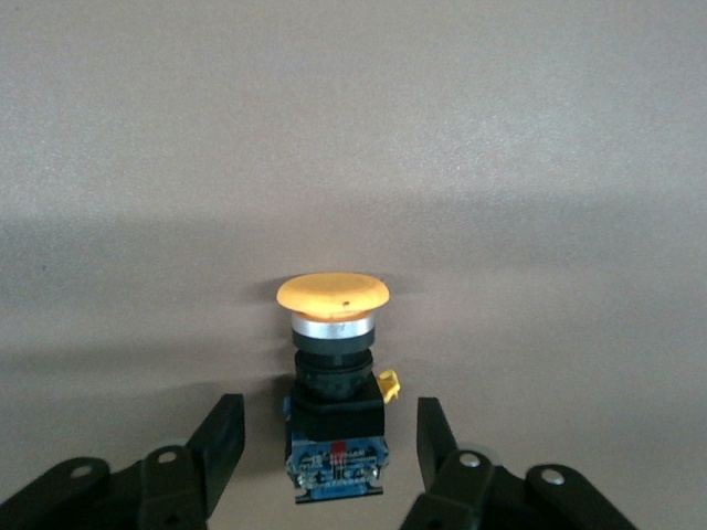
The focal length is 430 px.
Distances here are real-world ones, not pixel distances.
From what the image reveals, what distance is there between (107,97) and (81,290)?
0.225 ft

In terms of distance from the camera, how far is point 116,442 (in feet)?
0.537

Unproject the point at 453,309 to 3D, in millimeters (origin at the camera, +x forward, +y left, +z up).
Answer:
(175, -39, -16)

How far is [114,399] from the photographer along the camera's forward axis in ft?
0.529

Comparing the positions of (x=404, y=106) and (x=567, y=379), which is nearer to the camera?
(x=404, y=106)

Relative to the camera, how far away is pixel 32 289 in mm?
151

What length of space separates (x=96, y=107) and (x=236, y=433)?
12.3 centimetres

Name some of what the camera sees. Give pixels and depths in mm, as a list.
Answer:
- button [334, 364]: 146 mm

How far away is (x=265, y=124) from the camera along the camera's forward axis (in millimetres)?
154

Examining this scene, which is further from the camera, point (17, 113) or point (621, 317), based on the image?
point (621, 317)

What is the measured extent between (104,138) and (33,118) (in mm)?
23

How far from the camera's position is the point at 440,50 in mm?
159

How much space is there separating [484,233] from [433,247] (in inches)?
0.86

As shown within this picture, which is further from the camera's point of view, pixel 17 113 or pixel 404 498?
pixel 404 498

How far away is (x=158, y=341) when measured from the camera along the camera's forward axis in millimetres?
160

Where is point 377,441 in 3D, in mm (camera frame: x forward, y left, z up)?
(150, -7, -60)

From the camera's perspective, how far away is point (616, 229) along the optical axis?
18.1 centimetres

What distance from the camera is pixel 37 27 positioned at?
5.50 inches
